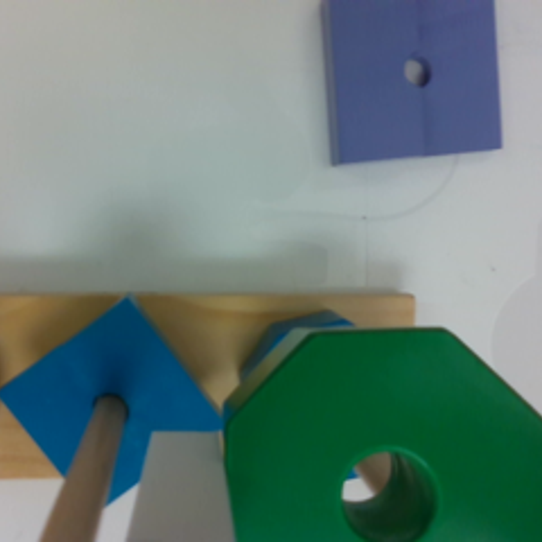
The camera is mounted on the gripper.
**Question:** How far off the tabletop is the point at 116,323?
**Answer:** Around 5.8 cm

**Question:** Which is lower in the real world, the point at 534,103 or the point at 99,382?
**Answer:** The point at 534,103

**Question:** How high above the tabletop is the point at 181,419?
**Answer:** Around 5.6 cm

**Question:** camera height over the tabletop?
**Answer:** Around 33.9 cm

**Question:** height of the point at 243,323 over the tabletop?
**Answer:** Around 2.0 cm

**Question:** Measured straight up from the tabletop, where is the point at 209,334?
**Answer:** Around 2.0 cm

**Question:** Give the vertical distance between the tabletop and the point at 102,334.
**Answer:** Around 5.8 cm

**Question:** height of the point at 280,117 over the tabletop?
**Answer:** Around 0.0 cm

